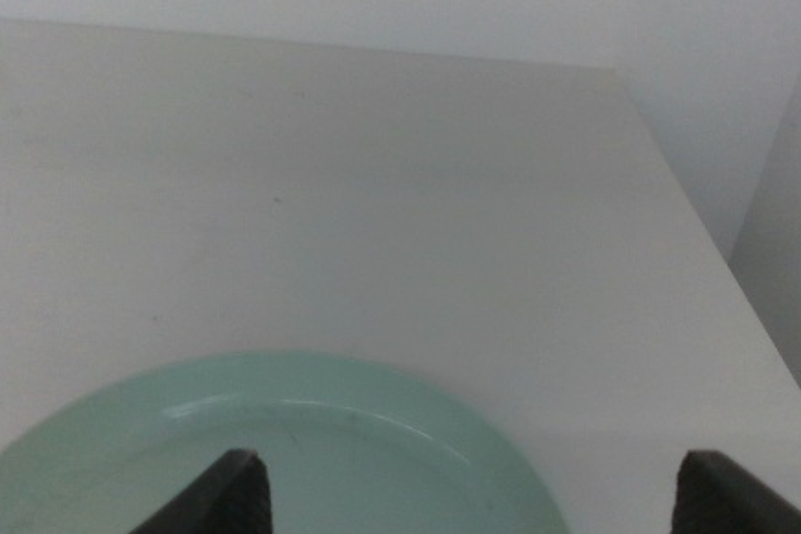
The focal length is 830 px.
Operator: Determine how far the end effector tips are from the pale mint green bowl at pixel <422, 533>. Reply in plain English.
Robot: My estimate: 0.154 m.
